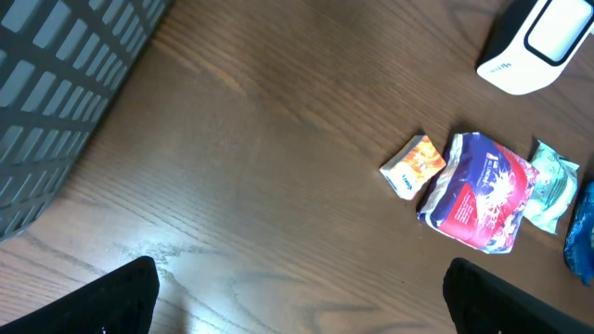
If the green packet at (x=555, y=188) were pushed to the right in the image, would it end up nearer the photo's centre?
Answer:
no
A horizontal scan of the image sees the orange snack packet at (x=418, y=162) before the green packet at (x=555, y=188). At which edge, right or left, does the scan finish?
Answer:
right
